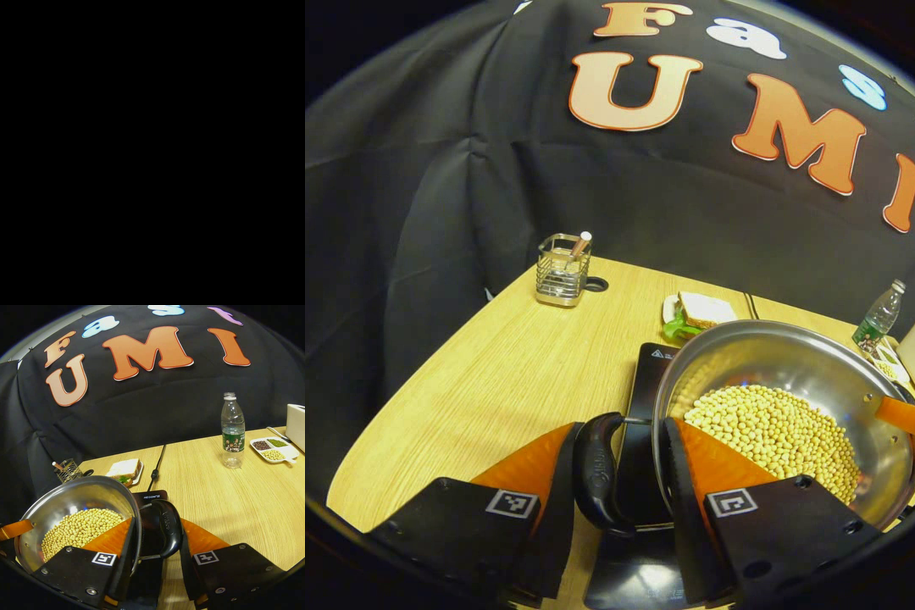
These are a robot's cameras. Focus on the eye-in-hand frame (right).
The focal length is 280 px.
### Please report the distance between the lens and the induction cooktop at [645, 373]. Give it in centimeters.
about 28.6 cm

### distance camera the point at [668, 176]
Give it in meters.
about 0.576 m

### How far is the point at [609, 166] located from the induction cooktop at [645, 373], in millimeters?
about 556 mm

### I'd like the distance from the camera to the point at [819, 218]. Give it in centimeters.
about 50.3 cm

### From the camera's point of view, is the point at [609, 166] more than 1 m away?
nope

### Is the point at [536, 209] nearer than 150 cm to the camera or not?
yep

